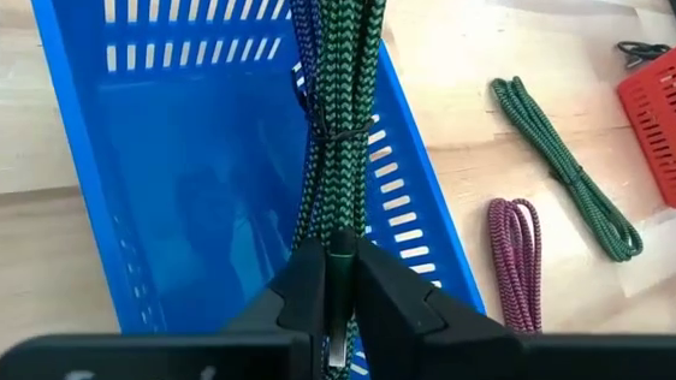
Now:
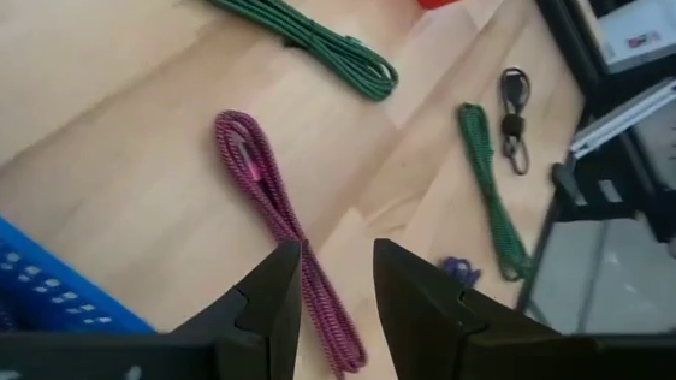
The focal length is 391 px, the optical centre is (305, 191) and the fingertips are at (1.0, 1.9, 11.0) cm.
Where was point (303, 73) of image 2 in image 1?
[557, 202]
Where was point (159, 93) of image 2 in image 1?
[459, 162]
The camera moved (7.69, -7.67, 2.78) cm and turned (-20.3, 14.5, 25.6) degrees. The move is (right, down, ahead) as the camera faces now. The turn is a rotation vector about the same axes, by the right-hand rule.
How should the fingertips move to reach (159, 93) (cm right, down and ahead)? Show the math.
Match in image 1: (459, 162)
Lens distortion: small
Without the rotation = (459, 162) rotated by (20.3, -14.5, -25.6) degrees = (306, -25)
Parallax in x = 306 − 159 = 147 px
Pixels from centre = 306 − 305 = 1 px
Depth = (focal length × move right − pixels from centre × move ahead) / parallax = (391 × 7.69 − 1 × 2.78) / 147 = (3006.79 − 2.78) / 147 = 3004.01 / 147 = 20.4 cm
Right of the camera = (x − centre x) × depth / focal length = (159 − 305) × 20.4 / 391 = -7.6 cm
Down from the camera = (y − centre y) × depth / focal length = (93 − 191) × 20.4 / 391 = -5.1 cm
From the fingertips = (right, down, depth) − fingertips = (-7.6, -5.1, 20.4) − (1.0, 1.9, 11.0) = (-8.6, -7.0, 9.4) cm
Between the fingers? no
